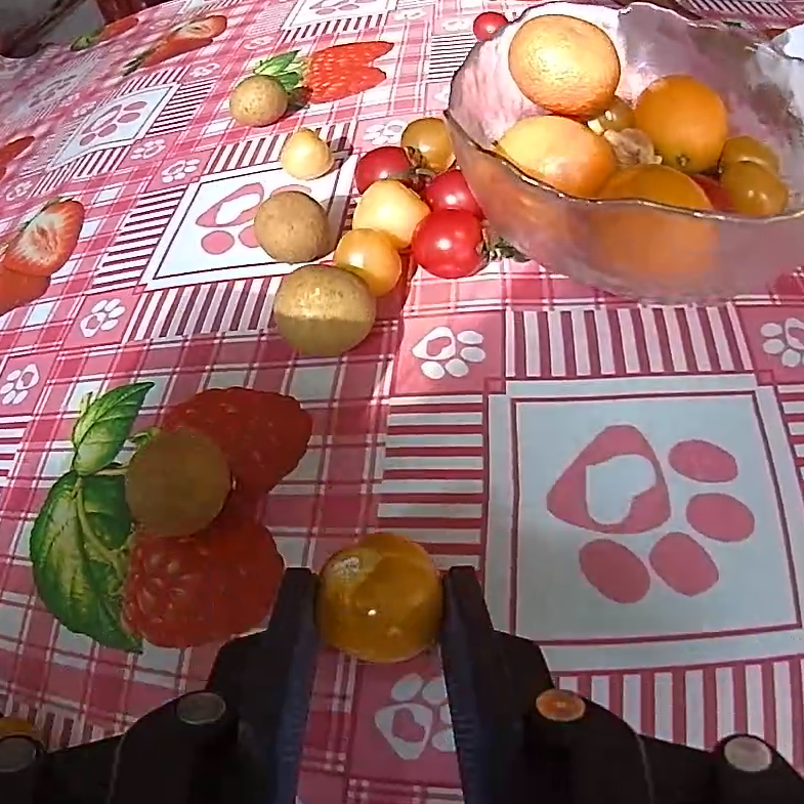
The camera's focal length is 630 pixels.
From this photo, how wide is the orange-yellow cherry tomato (centimeters)? Answer in a sentence.
The span of the orange-yellow cherry tomato from edge to edge is 2.3 centimeters.
Checking: how far is the orange-yellow cherry tomato from my camera right now (centimeters)? Answer in a sentence.
Measured from the camera, the orange-yellow cherry tomato is 11.2 centimeters away.
